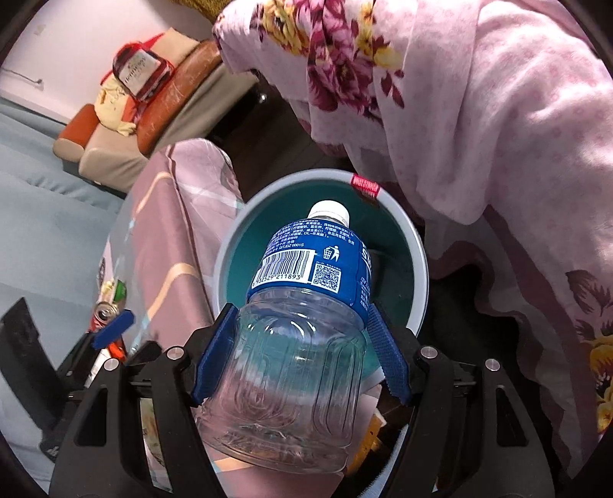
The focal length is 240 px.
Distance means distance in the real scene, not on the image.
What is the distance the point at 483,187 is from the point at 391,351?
11.9cm

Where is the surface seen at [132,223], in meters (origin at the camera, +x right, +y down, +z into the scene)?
(-0.323, -0.047, 0.362)

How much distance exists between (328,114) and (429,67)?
0.156m

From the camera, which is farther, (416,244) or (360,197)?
(360,197)

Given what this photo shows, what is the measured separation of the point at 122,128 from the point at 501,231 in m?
1.583

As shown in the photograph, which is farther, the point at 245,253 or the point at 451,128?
the point at 245,253

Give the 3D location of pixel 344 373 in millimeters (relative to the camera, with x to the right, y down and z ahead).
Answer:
(17, 53, 88)

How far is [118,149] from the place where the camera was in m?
0.822

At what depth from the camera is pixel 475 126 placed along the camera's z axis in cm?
9.4

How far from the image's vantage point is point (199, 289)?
24.3cm

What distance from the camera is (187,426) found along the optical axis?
42 mm

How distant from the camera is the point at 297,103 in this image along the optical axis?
0.379 metres

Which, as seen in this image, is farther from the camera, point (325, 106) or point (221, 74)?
point (221, 74)

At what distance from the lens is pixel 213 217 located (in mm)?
411

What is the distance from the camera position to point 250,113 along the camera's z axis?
3.655 feet

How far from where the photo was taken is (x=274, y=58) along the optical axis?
0.267 m

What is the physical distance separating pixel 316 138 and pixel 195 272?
0.733 feet
